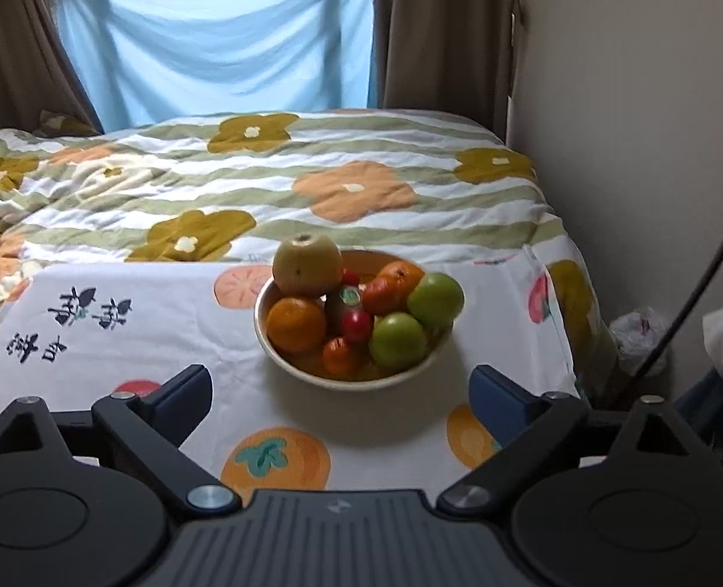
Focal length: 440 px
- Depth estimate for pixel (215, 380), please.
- About 41.2 cm
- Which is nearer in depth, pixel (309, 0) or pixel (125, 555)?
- Pixel (125, 555)
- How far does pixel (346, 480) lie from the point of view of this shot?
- About 34.1 cm
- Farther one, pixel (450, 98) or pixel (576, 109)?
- Pixel (450, 98)
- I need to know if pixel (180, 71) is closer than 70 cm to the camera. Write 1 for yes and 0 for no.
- 0
